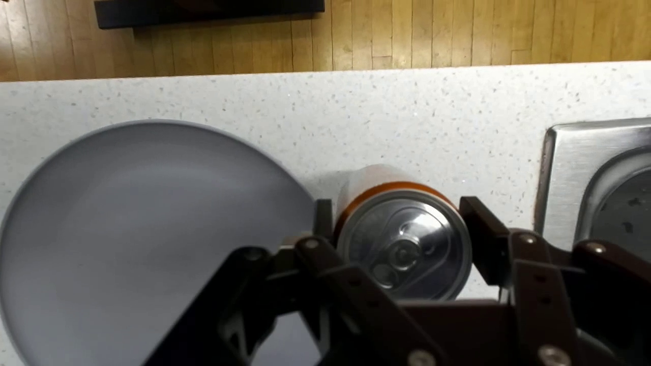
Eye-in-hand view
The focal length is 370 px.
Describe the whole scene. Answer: A dark gripper is around a drink can on a pale countertop, seen from above. A round grey plate lies to the left, and part of a metal sink shows on the right. Beyond the counter's edge there is a wooden floor with a black object on it.
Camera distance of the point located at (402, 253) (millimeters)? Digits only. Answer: 153
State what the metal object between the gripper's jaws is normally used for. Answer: Holding a drink
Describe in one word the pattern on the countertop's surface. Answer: Speckled
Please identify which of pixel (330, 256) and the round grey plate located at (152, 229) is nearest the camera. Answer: pixel (330, 256)
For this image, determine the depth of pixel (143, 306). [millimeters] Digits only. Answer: 298
